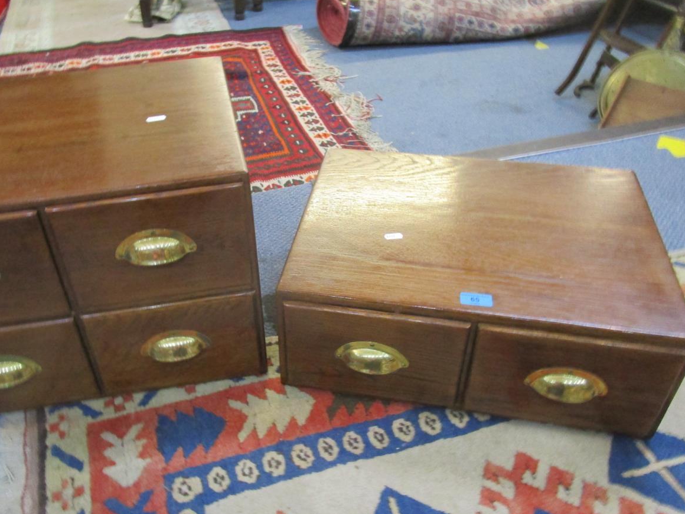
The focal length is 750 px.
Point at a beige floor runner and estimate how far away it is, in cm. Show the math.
Location: (97, 6)
Endpoints: (8, 13), (214, 1)
Apparent size = sqrt((214 - 8)^2 + (13 - 1)^2) = 206 px
Real size: about 78.5 cm
Depth = focal length * real size / apparent size = 750 * 78.5 / 206 = 285.8 cm
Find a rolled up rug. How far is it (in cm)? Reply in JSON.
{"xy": [473, 3], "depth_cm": 238.5}
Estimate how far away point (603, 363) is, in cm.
118.1
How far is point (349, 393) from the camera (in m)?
1.321
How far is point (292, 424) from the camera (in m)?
1.300
